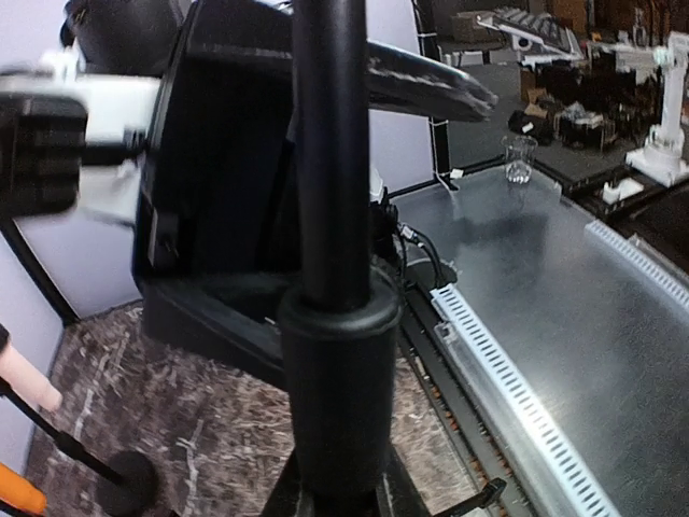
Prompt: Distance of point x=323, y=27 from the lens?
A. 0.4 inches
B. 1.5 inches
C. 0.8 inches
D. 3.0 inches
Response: B. 1.5 inches

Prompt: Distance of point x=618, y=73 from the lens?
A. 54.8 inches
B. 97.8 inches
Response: B. 97.8 inches

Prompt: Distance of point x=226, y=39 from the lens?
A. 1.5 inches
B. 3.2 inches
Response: B. 3.2 inches

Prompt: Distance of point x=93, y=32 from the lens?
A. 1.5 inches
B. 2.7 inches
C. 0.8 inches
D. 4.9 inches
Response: D. 4.9 inches

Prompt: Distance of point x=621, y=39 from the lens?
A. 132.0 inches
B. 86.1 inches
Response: A. 132.0 inches

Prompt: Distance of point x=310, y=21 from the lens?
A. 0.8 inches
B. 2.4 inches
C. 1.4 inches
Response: C. 1.4 inches

